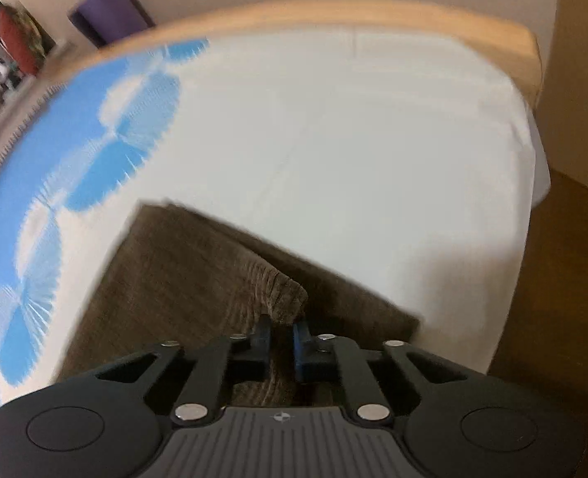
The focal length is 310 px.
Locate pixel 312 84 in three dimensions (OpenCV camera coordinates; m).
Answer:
(0.019, -0.155, 0.282)

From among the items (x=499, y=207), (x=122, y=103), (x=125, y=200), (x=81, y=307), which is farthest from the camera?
(x=122, y=103)

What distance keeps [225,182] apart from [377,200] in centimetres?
13.1

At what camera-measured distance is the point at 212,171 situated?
275 millimetres

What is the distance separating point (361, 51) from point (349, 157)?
5.52 inches

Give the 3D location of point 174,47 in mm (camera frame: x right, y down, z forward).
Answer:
(-202, -330, 427)

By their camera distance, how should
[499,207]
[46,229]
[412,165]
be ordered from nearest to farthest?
[499,207], [412,165], [46,229]

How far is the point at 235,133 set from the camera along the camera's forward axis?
0.944 ft

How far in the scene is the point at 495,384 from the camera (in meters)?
0.058

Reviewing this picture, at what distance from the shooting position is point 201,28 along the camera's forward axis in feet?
1.255

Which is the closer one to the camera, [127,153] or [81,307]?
[81,307]

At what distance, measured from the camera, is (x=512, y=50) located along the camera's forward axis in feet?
0.646

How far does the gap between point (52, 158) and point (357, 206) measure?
61.5 cm

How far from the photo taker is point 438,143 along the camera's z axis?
213mm

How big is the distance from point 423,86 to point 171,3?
1020mm

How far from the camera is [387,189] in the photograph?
212mm

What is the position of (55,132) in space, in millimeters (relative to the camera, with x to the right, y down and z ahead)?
(-568, -262, 542)

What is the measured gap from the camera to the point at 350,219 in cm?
21.2

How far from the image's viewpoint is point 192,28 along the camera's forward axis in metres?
0.397

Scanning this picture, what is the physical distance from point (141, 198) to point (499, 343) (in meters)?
0.344

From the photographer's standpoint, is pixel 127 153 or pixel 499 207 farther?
pixel 127 153

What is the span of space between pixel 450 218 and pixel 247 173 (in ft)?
0.546
